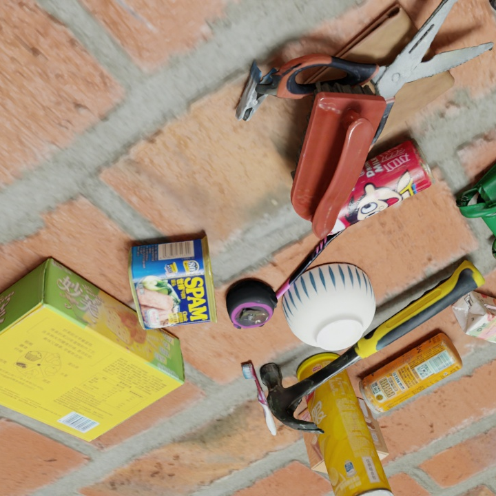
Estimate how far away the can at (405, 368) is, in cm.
91.3
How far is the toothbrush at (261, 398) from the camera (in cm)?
91.2
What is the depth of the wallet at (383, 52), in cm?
59.7
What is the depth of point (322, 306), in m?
0.742
